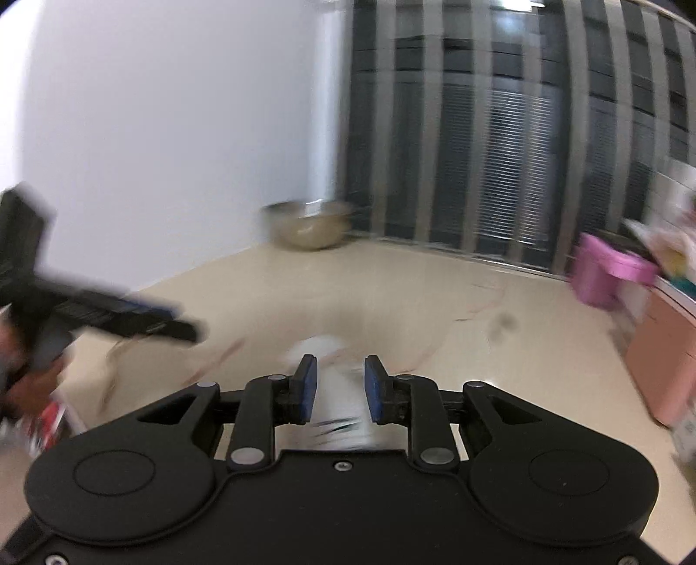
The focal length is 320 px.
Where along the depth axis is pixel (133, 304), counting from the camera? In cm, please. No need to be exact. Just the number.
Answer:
19
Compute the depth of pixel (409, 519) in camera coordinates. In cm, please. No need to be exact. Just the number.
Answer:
4
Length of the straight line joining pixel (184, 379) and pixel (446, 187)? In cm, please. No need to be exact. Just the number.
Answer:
76
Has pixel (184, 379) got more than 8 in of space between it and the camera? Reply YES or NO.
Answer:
YES
